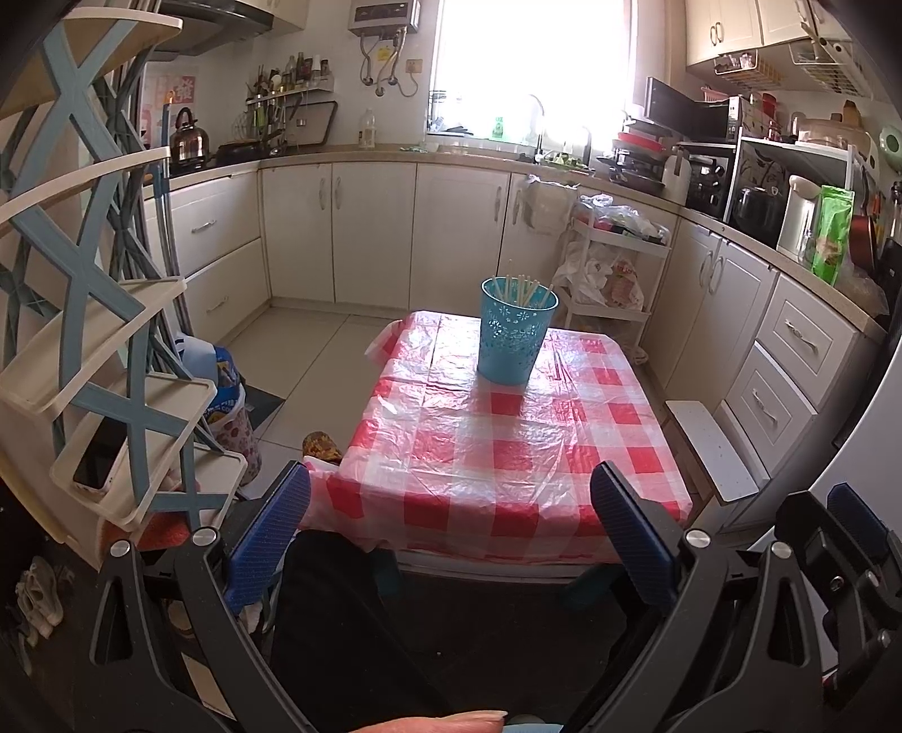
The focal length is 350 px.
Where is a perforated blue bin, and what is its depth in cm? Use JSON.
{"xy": [512, 332], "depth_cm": 55.0}
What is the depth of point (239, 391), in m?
0.742
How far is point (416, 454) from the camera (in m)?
0.460
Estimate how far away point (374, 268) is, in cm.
150.0
